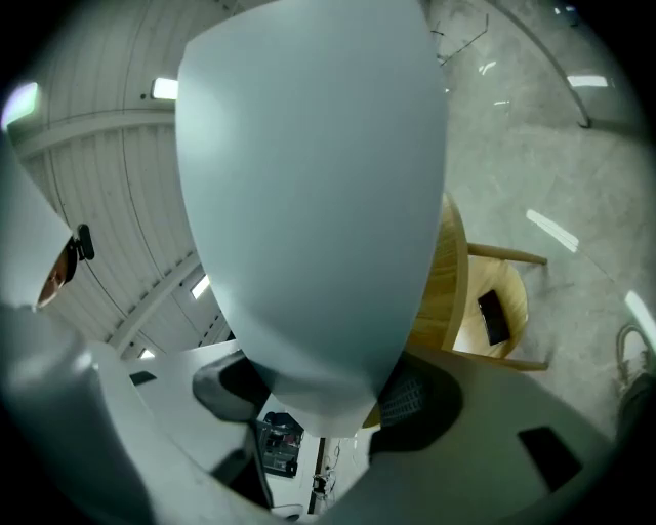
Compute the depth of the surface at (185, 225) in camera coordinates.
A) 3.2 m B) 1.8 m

B

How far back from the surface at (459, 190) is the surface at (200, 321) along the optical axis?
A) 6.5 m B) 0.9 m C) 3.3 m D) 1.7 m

D

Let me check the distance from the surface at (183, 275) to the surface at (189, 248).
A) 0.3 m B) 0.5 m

B

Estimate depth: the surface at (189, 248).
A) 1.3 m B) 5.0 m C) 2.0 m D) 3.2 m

C

